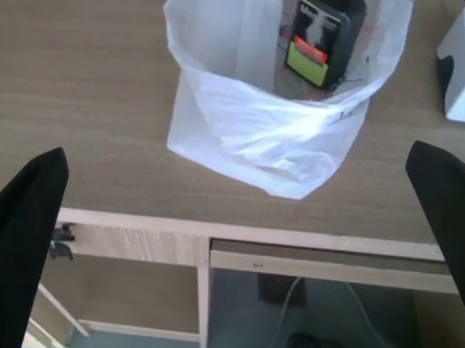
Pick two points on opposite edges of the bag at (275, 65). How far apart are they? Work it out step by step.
Physical span ≈ 18.7 cm
Opposite edges: (177, 65), (397, 65)
Apparent span = 397 - 177 = 220 px
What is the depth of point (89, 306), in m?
0.922
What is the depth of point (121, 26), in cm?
53.0
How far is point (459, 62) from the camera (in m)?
0.431
